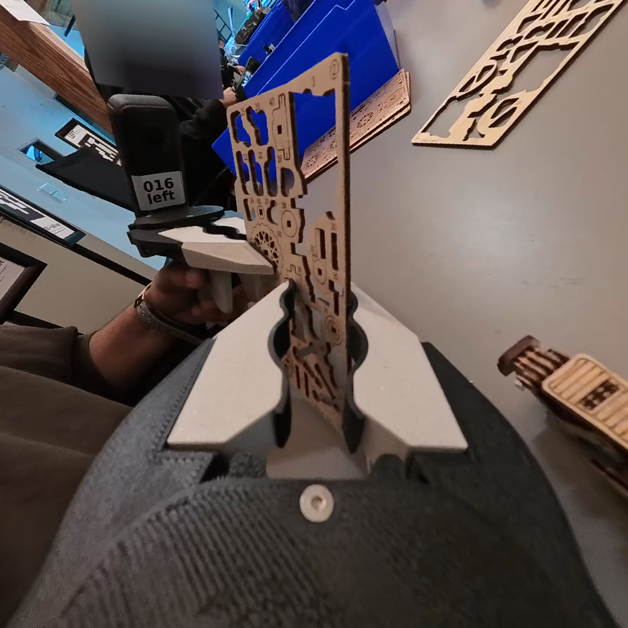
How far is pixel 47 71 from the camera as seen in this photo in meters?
1.30

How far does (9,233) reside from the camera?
113.91 inches

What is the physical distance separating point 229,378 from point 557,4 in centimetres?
36.9

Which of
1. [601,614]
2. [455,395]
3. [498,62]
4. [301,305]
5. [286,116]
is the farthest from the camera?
[498,62]

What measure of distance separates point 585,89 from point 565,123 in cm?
2.6

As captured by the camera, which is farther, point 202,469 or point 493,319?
point 493,319

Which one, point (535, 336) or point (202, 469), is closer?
point (202, 469)

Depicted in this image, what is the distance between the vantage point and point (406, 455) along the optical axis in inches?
2.48

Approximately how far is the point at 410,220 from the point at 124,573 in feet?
0.78

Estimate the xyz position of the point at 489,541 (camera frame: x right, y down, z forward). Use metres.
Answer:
(0.028, 0.036, 0.045)

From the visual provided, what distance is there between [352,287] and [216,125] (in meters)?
1.06

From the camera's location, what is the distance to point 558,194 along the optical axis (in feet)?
0.50

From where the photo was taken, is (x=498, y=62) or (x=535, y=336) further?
(x=498, y=62)

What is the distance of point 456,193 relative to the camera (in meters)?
0.20

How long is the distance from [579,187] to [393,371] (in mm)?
161

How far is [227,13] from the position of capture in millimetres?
4451

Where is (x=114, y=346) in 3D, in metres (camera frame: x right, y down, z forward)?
(-0.221, 0.036, 0.321)

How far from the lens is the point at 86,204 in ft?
12.33

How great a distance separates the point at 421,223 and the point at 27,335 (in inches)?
15.82

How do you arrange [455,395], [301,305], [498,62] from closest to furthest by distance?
[455,395] → [301,305] → [498,62]

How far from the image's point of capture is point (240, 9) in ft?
14.73

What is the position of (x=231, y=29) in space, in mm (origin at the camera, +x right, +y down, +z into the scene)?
(-1255, -4398, 4288)

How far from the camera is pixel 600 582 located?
9.0 centimetres
